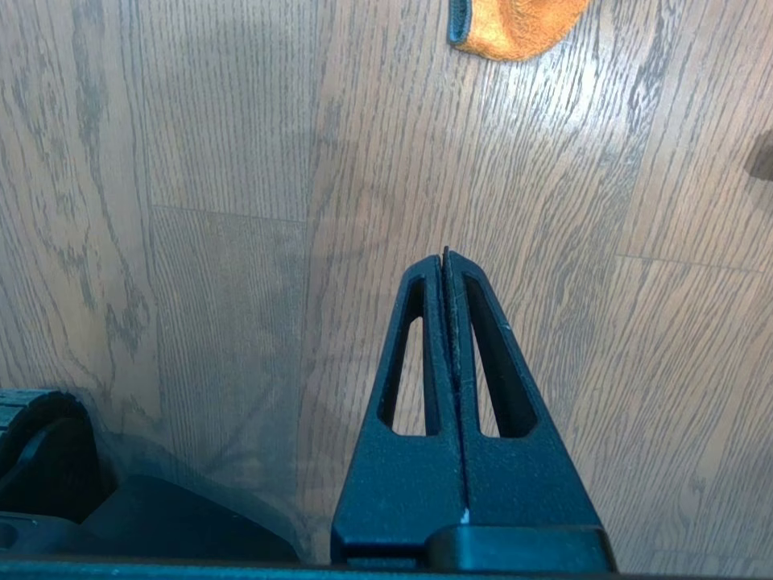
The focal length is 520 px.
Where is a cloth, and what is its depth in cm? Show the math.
Pixel: (500, 29)
Edges: (448, 30), (569, 30)
Span in the image = 569 − 448 = 121 px
Real span ≈ 8.3 cm
Depth = focal length × real span ÷ span in the image = 520 × 8.3 ÷ 121 = 35.7 cm
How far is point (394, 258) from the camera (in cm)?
43.1
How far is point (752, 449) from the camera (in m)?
0.50
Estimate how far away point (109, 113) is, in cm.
39.4
